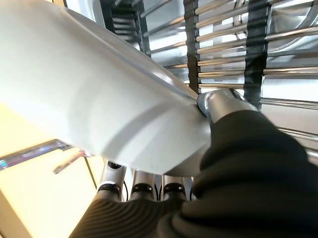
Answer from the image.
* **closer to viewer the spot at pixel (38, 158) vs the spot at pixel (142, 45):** spot at pixel (142, 45)
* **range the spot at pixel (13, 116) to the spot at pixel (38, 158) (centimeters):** 11.3
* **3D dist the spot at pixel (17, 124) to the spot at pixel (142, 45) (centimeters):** 31.8
